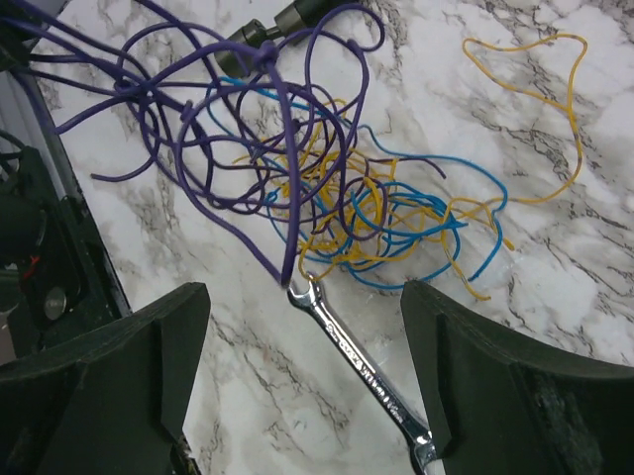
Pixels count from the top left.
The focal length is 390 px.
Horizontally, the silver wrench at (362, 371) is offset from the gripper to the right.
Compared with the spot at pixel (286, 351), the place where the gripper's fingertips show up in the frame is higher.
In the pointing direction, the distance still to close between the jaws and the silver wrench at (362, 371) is 0.9 centimeters.
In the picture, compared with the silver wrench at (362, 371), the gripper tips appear higher.
